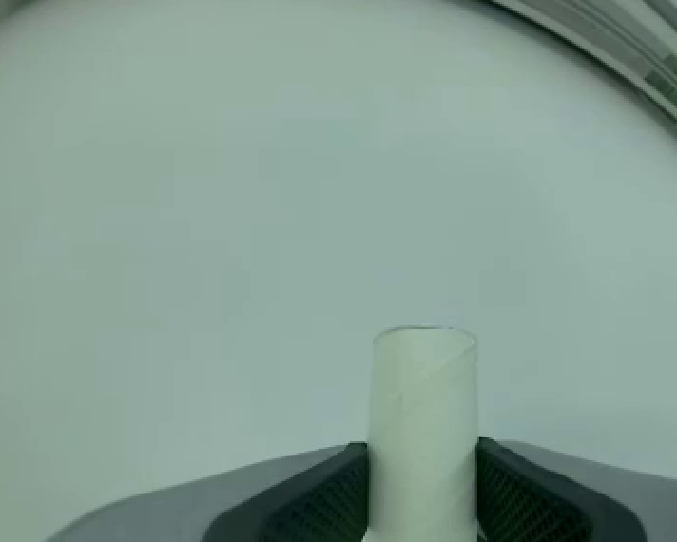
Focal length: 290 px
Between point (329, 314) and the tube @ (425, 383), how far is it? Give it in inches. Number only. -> 7.6
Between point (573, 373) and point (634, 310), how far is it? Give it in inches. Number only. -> 8.0
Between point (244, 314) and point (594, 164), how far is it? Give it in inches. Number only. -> 28.2
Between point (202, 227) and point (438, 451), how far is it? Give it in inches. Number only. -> 12.5
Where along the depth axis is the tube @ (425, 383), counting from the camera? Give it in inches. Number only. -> 3.4
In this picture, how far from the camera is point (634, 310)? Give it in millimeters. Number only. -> 300
